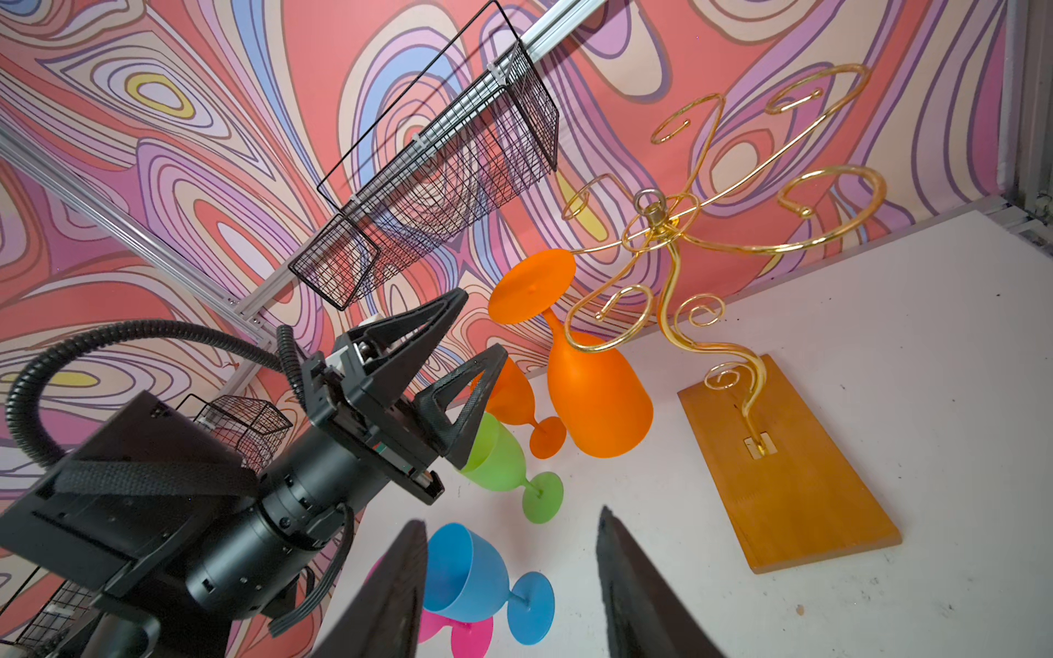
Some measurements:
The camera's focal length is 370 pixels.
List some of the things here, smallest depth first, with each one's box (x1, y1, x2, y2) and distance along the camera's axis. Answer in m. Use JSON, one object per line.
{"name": "orange plastic wine glass", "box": [489, 249, 653, 458], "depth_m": 0.328}
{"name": "blue plastic wine glass", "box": [423, 523, 555, 645], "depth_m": 0.369}
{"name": "green plastic wine glass", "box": [460, 413, 564, 524], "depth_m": 0.470}
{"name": "black wire basket", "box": [289, 0, 559, 310], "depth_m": 0.534}
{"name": "orange plastic wine glass", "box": [486, 359, 567, 459], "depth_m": 0.550}

